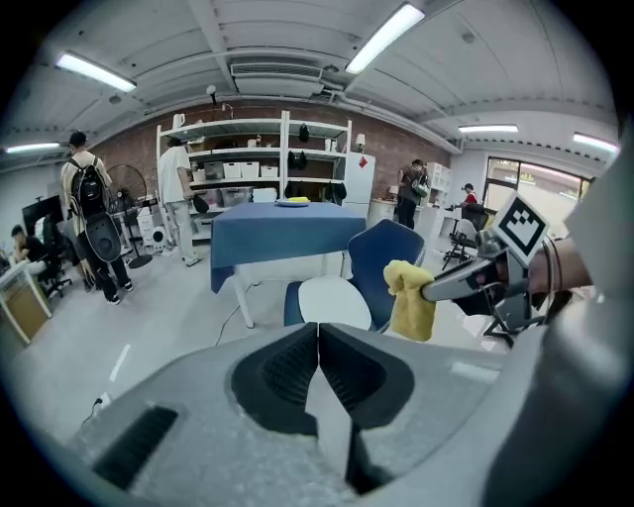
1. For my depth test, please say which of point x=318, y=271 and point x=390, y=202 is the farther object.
point x=390, y=202
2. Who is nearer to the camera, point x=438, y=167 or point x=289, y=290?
point x=289, y=290
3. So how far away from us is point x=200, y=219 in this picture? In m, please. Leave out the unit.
2.08
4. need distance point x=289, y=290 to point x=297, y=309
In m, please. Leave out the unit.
0.15
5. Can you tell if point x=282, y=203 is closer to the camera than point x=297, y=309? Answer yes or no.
No
